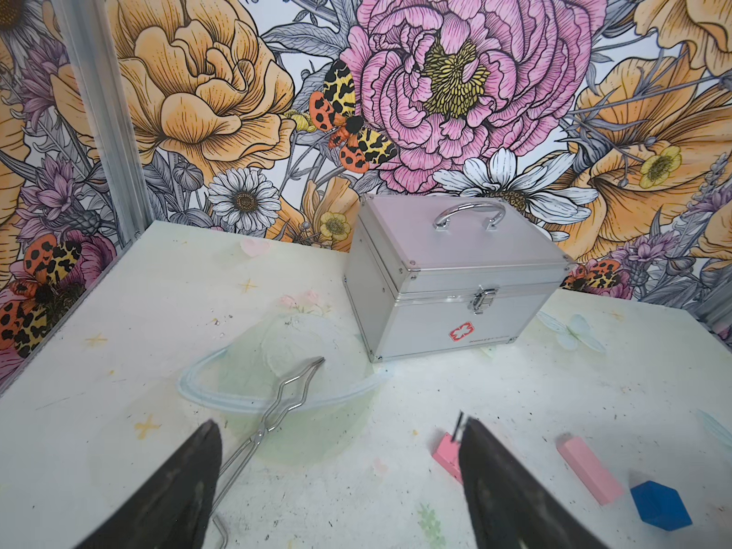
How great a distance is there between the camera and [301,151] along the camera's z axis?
1.611 ft

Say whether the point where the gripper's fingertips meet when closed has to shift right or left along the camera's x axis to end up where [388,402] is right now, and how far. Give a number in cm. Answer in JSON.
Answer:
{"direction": "right", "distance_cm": 3.4}

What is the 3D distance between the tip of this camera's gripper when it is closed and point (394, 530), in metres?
0.280

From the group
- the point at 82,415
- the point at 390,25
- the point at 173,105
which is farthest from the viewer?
the point at 173,105

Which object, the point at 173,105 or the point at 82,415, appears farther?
the point at 173,105

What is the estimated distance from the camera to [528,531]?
69 mm

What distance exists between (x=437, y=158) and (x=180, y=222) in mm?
484

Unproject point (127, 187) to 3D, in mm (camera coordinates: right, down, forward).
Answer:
(-407, -138, 490)

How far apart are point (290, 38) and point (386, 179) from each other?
235 mm

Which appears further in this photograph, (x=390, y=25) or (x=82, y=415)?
(x=390, y=25)

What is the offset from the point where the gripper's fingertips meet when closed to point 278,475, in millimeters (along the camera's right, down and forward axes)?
(-82, 141, 216)

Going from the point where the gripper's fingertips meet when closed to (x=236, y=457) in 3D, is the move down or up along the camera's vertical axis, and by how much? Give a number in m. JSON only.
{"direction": "down", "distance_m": 0.127}

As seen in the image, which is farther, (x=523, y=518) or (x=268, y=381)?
(x=268, y=381)

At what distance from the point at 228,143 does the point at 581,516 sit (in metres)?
0.646

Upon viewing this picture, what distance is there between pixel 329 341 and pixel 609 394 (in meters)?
0.425

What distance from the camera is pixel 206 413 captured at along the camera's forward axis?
0.334 metres

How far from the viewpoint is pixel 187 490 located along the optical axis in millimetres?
72

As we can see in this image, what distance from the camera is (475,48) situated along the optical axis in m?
0.420

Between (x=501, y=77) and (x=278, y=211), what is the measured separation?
1.309 feet

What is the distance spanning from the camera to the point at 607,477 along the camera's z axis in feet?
1.271

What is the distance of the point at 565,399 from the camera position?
0.469 meters

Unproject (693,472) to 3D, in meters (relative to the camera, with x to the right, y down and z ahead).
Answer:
(0.414, 0.235, 0.437)

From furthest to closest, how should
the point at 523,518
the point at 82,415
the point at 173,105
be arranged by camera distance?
the point at 173,105 > the point at 82,415 > the point at 523,518

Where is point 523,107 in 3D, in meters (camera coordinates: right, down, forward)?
(0.230, -0.231, 0.469)

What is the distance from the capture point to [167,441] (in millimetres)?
306

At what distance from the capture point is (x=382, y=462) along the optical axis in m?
0.346

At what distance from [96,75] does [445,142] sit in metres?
0.511
